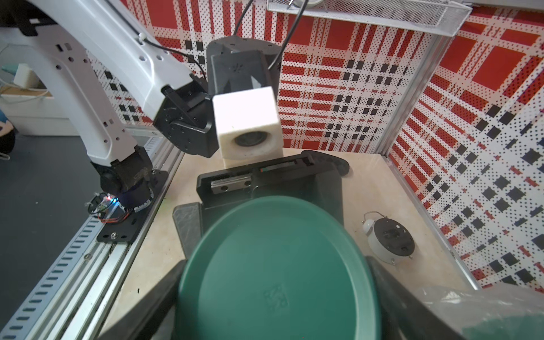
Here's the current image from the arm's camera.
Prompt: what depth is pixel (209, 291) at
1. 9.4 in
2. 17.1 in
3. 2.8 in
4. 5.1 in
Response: 3.

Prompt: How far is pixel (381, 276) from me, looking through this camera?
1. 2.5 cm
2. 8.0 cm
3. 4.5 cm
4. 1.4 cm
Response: 2.

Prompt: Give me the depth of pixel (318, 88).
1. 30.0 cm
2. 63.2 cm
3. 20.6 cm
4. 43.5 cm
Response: 2.

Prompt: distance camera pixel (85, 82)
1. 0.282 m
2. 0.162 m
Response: 1.

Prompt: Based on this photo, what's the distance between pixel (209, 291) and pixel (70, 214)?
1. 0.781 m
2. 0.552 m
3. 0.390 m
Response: 2.

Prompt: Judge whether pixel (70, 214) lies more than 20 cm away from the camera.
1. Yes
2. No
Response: 1.

